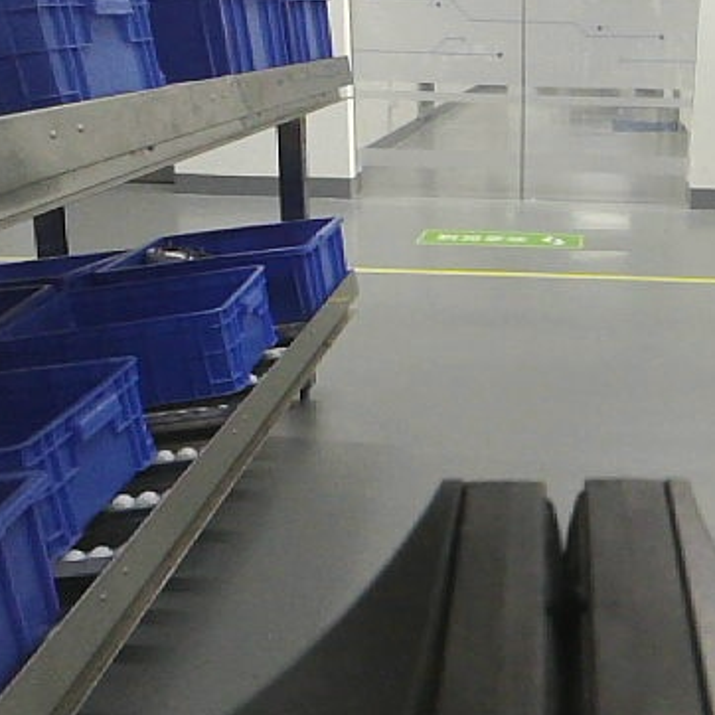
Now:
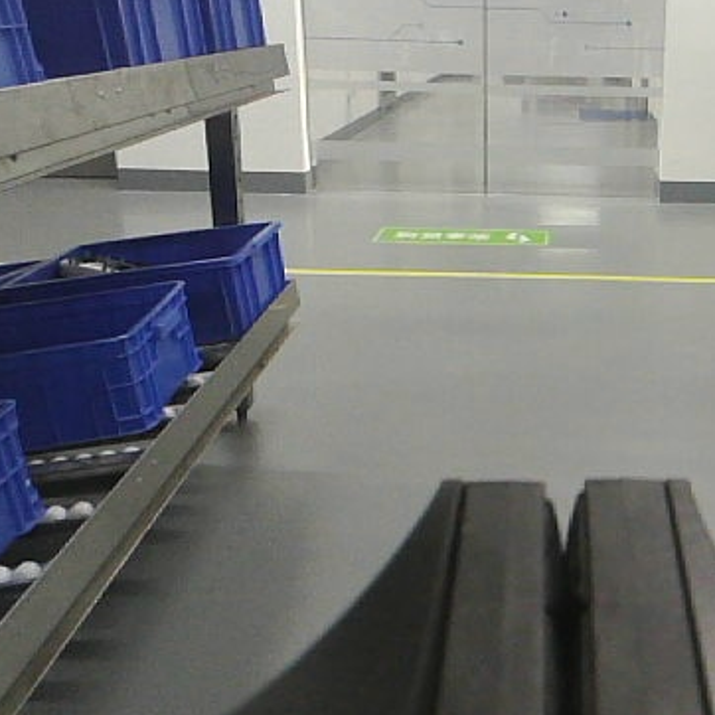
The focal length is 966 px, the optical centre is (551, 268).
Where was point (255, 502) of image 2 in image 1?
[319, 470]
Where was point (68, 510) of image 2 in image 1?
[175, 454]
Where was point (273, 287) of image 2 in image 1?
[336, 275]
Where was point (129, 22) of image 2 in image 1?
[230, 36]
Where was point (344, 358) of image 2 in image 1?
[393, 347]
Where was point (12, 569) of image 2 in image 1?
[135, 497]
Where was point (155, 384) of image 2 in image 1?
[242, 353]
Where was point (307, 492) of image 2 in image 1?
[364, 462]
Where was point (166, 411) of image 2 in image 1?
[251, 378]
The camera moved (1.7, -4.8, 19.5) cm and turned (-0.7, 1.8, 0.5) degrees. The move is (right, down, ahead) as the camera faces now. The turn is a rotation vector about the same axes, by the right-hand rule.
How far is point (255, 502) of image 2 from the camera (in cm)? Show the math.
In image 1: (319, 470)
Lens distortion: small
Corrected for the turn = (319, 470) rotated by (0.7, -1.8, -0.5) degrees = (289, 461)
Disparity in y = 461 − 502 = -41 px
Pixels from centre = 461 − 268 = 193 px
Depth = (focal length × move down − pixels from centre × move ahead) / disparity = (966 × (-4.8) − 193 × 19.5) / (-41) = (-4636.8 − 3763.5) / (-41) = -8400.3 / (-41) = 204.9 cm
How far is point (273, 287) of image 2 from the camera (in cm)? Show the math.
In image 1: (336, 275)
Lens distortion: small
Corrected for the turn = (336, 275) rotated by (0.7, -1.8, -0.5) degrees = (304, 265)
Disparity in x = 304 − 273 = 31 px
Pixels from centre = 304 − 551 = -247 px
Depth = (focal length × move right − pixels from centre × move ahead) / disparity = (966 × 1.7 − (-247) × 19.5) / 31 = (1642.2 − (-4816.5)) / 31 = 6458.7 / 31 = 208.3 cm
